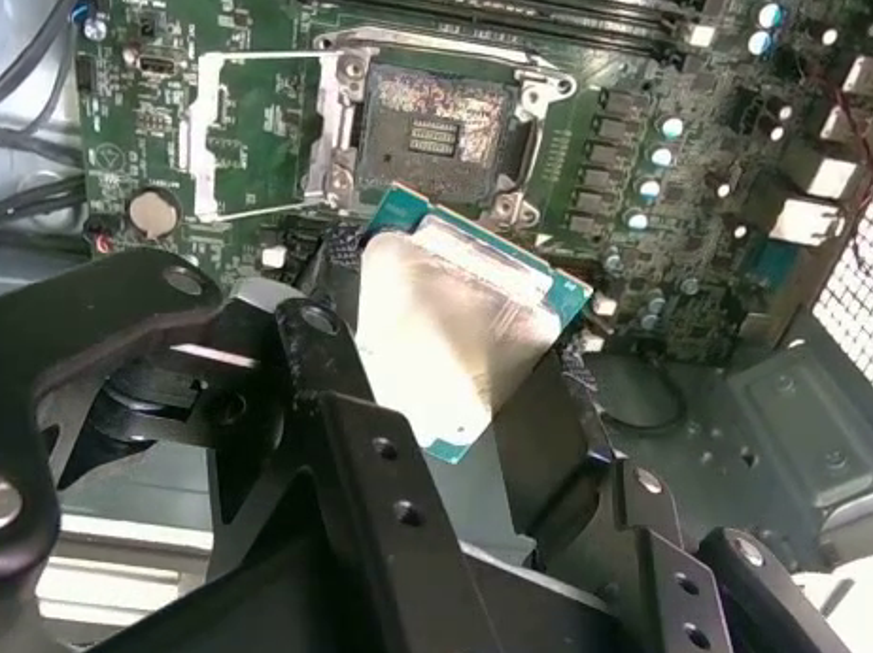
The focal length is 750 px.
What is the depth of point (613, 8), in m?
0.274
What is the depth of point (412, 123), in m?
0.298
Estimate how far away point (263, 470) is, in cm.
10.0
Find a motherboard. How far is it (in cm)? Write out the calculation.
Pixel: (596, 89)
Endpoints: (84, 142), (853, 142)
Size in pixels = 853 - 84 = 769 px
Physical size ~ 30.5 cm
Depth = focal length * physical size / size in pixels = 750 * 30.5 / 769 = 29.7 cm
